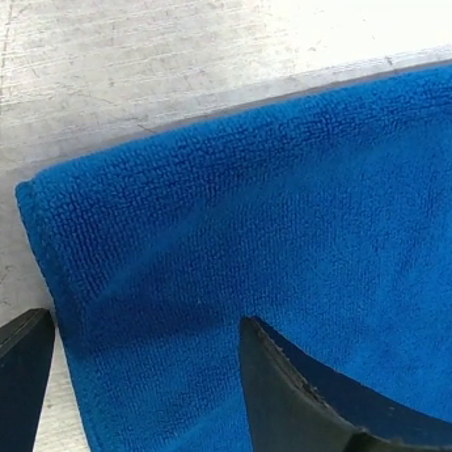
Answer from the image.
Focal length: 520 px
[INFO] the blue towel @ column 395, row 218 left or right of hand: Right.
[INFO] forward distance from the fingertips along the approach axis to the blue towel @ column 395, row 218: 0.031 metres.
